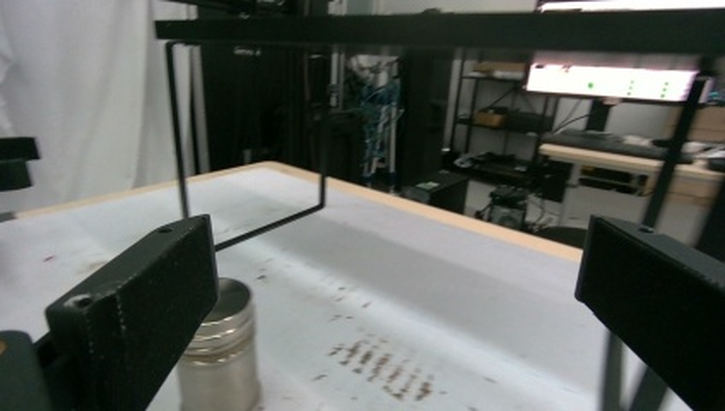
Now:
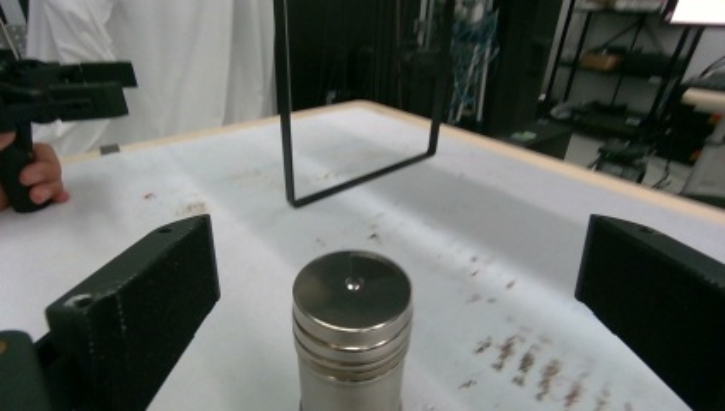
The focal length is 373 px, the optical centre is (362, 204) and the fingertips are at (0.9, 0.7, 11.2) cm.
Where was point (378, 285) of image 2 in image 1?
[230, 294]
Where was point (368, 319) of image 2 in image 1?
[222, 315]
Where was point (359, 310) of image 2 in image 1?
[215, 311]
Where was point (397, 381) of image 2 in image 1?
[249, 366]
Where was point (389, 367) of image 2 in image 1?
[237, 349]
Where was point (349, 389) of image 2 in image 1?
[212, 369]
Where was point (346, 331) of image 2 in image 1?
[209, 325]
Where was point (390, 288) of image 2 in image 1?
[238, 297]
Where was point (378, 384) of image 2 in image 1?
[232, 365]
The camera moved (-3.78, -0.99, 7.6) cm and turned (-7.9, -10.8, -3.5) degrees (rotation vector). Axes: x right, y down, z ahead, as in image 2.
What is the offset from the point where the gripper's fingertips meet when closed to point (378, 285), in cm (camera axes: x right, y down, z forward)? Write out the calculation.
Same point in image 1: (230, 294)
Lens distortion: small
With the camera's turn undone = (230, 294) rotated by (7.9, 10.8, 3.5) degrees = (304, 232)
Parallax in x = 304 - 378 = -74 px
Pixels from centre = 304 - 362 = -58 px
Depth = (focal length * move right - pixels from centre * move ahead) / parallax = (373 * (-3.78) - (-58) * 7.6) / (-74) = (-1409.94 - (-440.8)) / (-74) = -969.14 / (-74) = 13.1 cm
Right of the camera = (x - centre x) * depth / focal length = (378 - 362) * 13.1 / 373 = 0.6 cm
Down from the camera = (y - centre y) * depth / focal length = (285 - 204) * 13.1 / 373 = 2.8 cm
Offset = (right, down, depth) - fingertips = (0.6, 2.8, 13.1) - (0.9, 0.7, 11.2) = (-0.3, 2.1, 1.9) cm
Between the fingers? no
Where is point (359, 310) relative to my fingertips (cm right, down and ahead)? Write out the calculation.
Same point in image 1: (215, 311)
Lens distortion: small
With the camera's turn undone = (215, 311) rotated by (7.9, 10.8, 3.5) degrees = (290, 247)
Parallax in x = 290 - 359 = -69 px
Pixels from centre = 290 - 362 = -72 px
Depth = (focal length * move right - pixels from centre * move ahead) / parallax = (373 * (-3.78) - (-72) * 7.6) / (-69) = (-1409.94 - (-547.2)) / (-69) = -862.74 / (-69) = 12.5 cm
Right of the camera = (x - centre x) * depth / focal length = (359 - 362) * 12.5 / 373 = -0.1 cm
Down from the camera = (y - centre y) * depth / focal length = (310 - 204) * 12.5 / 373 = 3.6 cm
Offset = (right, down, depth) - fingertips = (-0.1, 3.6, 12.5) - (0.9, 0.7, 11.2) = (-1.0, 2.9, 1.3) cm
Between the fingers? no
